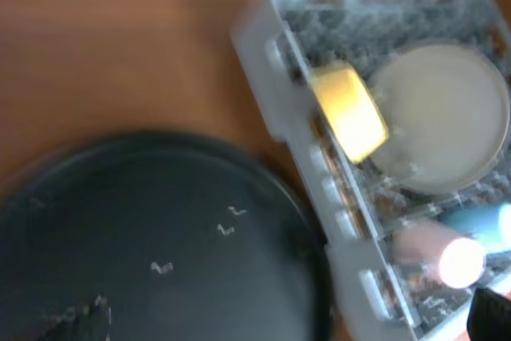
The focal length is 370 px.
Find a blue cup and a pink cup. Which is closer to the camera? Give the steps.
Blue cup: at (485, 224), depth ≈ 46.9 cm
Pink cup: at (441, 255), depth ≈ 41.3 cm
Depths: 41.3 < 46.9
Answer: pink cup
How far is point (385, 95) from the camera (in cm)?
49.9
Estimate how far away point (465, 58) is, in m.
0.42
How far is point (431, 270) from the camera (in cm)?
41.8
